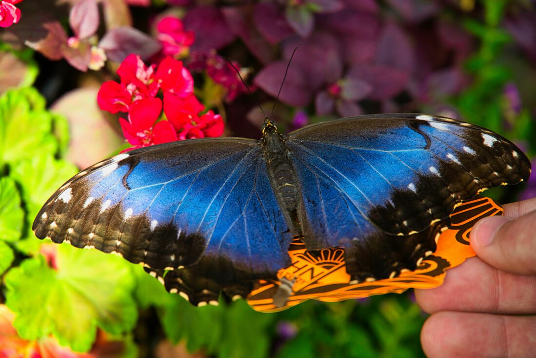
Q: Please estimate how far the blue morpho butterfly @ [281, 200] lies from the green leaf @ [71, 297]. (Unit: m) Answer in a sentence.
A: The vector from the blue morpho butterfly @ [281, 200] to the green leaf @ [71, 297] has a length of 0.069 meters.
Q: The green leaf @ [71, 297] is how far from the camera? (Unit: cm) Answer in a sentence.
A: The distance between the lens and the green leaf @ [71, 297] is 18.7 centimeters.
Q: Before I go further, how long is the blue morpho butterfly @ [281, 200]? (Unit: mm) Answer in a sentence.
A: From one end to the other, the blue morpho butterfly @ [281, 200] is roughly 129 millimeters.
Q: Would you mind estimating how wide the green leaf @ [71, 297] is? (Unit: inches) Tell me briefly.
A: Width-wise, the green leaf @ [71, 297] comes in at 1.4 inches.
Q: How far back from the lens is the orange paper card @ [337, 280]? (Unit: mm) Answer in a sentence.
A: The distance from the camera to the orange paper card @ [337, 280] is 170 millimeters.
